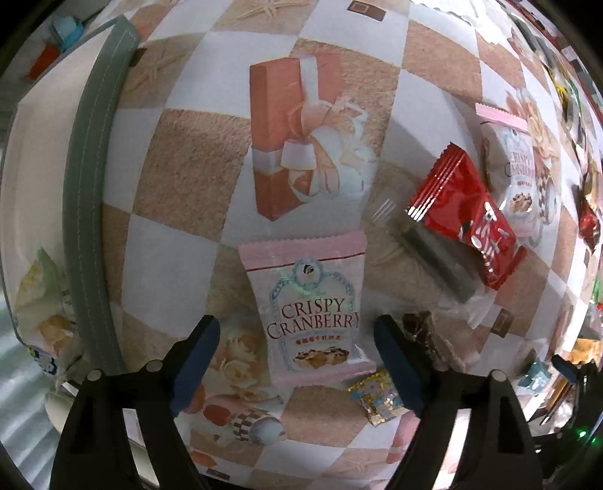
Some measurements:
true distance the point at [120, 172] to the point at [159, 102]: 4.8 cm
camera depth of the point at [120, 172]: 10.4 cm
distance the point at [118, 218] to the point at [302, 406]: 16.4 cm
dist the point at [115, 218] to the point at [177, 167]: 5.4 cm
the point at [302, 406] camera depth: 12.6 cm
